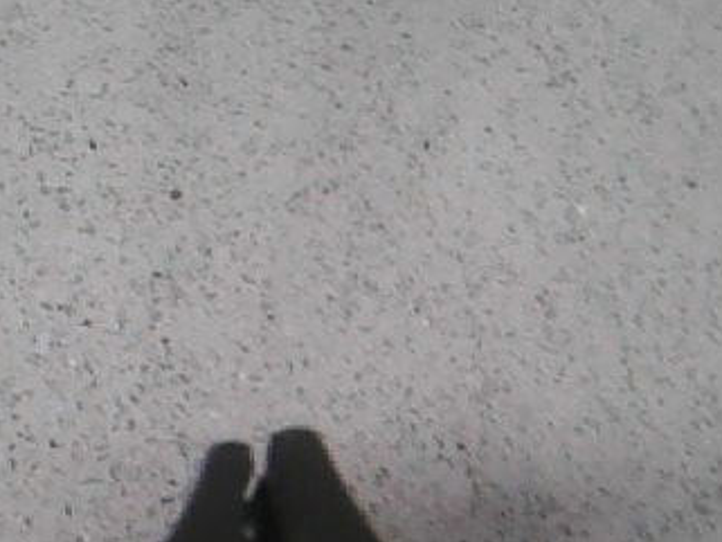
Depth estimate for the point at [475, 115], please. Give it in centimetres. About 33.2 cm from the camera.
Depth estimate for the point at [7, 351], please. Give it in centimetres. About 27.0 cm from the camera.
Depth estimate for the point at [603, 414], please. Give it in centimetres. About 29.7 cm from the camera.
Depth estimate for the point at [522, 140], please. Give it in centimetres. About 33.1 cm from the camera.
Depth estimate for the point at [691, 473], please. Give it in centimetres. About 29.5 cm from the camera.
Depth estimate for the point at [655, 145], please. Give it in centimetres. About 34.0 cm from the camera.
